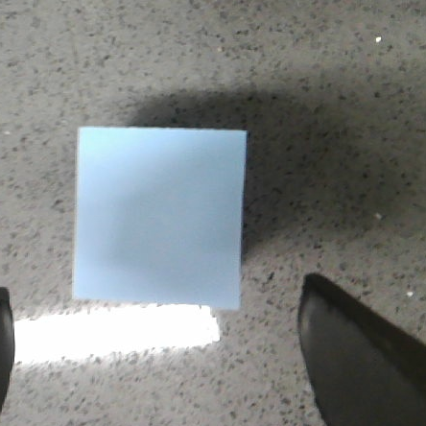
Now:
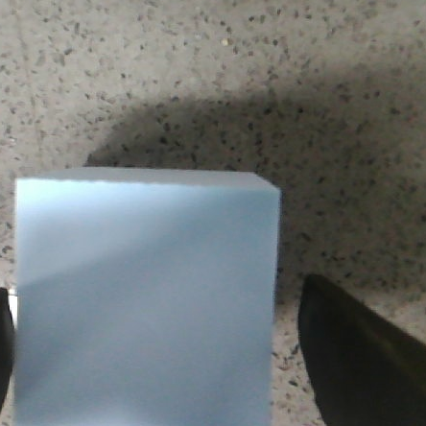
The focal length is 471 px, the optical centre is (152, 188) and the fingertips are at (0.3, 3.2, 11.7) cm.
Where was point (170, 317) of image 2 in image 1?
[175, 215]
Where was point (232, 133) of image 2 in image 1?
[224, 115]
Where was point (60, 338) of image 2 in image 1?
[105, 228]
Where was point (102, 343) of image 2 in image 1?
[131, 230]
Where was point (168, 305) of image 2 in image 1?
[174, 207]
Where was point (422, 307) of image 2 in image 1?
[365, 242]
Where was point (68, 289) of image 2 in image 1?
[111, 197]
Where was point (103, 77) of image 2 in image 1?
[131, 75]
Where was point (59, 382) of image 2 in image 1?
[104, 256]
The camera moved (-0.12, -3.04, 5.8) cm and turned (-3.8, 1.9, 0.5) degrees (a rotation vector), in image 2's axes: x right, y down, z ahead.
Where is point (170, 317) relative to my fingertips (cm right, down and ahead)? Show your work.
Match in image 1: (175, 215)
Lens distortion: small
Corrected for the turn = (175, 215) rotated by (3.8, -1.9, -0.5) degrees = (159, 184)
Parallax in y = 184 - 317 = -133 px
Pixels from centre = 184 - 188 = -4 px
Depth = (focal length * move down - pixels from centre * move ahead) / parallax = (471 * (-3.04) - (-4) * 5.8) / (-133) = (-1431.84 - (-23.2)) / (-133) = -1408.64 / (-133) = 10.6 cm
Right of the camera = (x - centre x) * depth / focal length = (170 - 152) * 10.6 / 471 = 0.4 cm
Down from the camera = (y - centre y) * depth / focal length = (317 - 188) * 10.6 / 471 = 2.9 cm
From the fingertips = (right, down, depth) - fingertips = (0.4, 2.9, 10.6) - (0.3, 3.2, 11.7) = (0.1, -0.3, -1.1) cm
If I closed now, would that point be between the fingertips? yes
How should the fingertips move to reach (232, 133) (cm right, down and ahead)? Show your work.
Match in image 1: (224, 115)
Lens distortion: small
Corrected for the turn = (224, 115) rotated by (3.8, -1.9, -0.5) degrees = (208, 82)
Parallax in y = 82 - 133 = -51 px
Pixels from centre = 82 - 188 = -106 px
Depth = (focal length * move down - pixels from centre * move ahead) / parallax = (471 * (-3.04) - (-106) * 5.8) / (-51) = (-1431.84 - (-614.8)) / (-51) = -817.04 / (-51) = 16.0 cm
Right of the camera = (x - centre x) * depth / focal length = (232 - 152) * 16.0 / 471 = 2.7 cm
Down from the camera = (y - centre y) * depth / focal length = (133 - 188) * 16.0 / 471 = -1.9 cm
From the fingertips = (right, down, depth) - fingertips = (2.7, -1.9, 16.0) - (0.3, 3.2, 11.7) = (2.4, -5.1, 4.3) cm
If I closed now, would that point be between the fingertips? no
